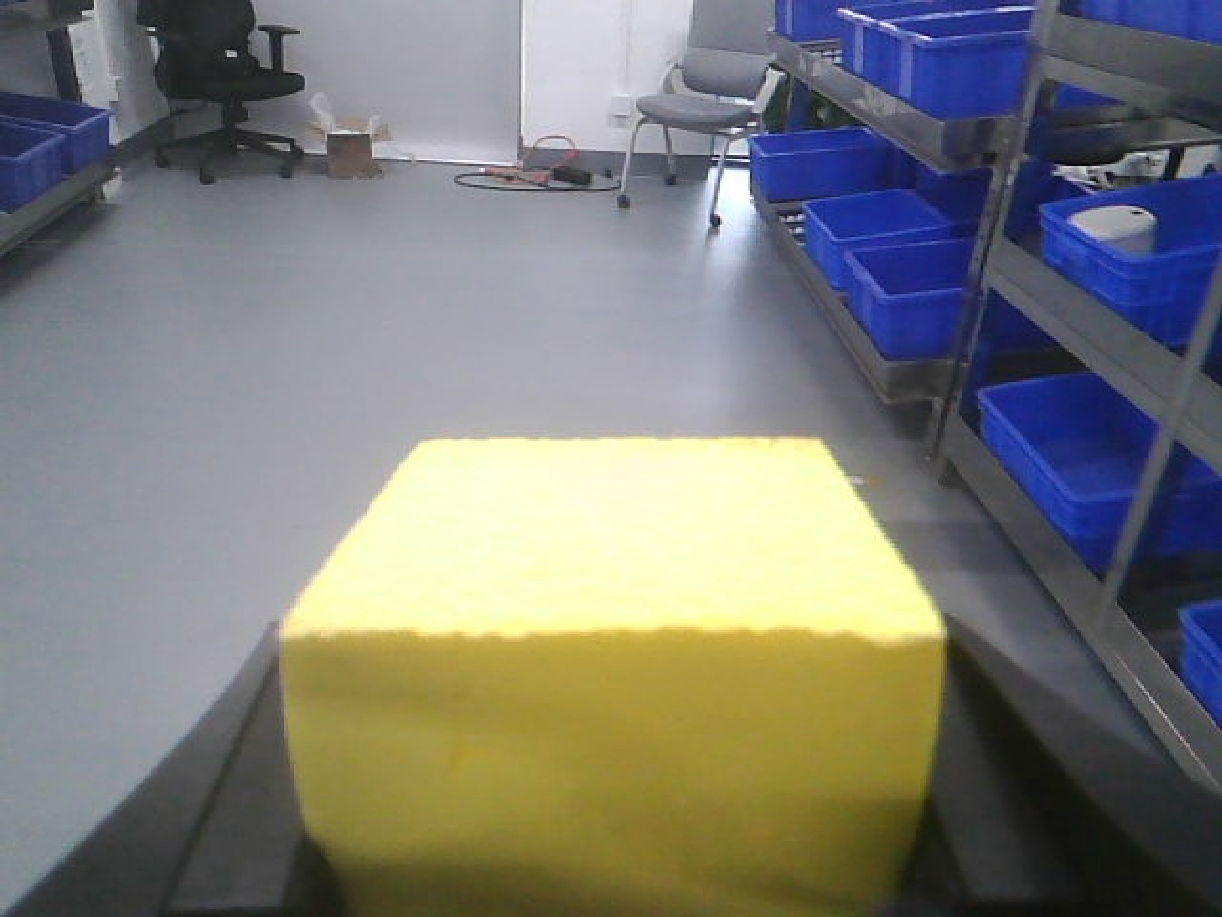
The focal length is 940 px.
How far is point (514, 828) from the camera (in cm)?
8.1
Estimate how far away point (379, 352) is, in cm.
257.5
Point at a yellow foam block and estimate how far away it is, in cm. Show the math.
Location: (611, 575)
Opposite edges: (281, 677), (942, 677)
Span in the image = 942 − 281 = 661 px
Actual span ≈ 5.3 cm
Depth = focal length × actual span / span in the image = 940 × 5.3 / 661 = 7.5 cm
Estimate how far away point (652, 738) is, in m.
0.077
